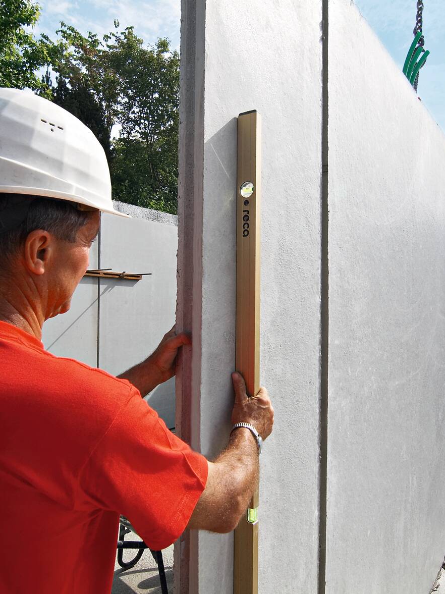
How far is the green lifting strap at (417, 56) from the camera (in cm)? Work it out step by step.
Edges: (423, 35), (407, 78)
Physical size ≈ 29.4 cm
Size in pixels = √((423 − 407)² + (78 − 35)²) = 46 px
Focal length ≈ 490 px
Depth = focal length × physical size ÷ size in pixels = 490 × 29.4 ÷ 46 = 313.2 cm
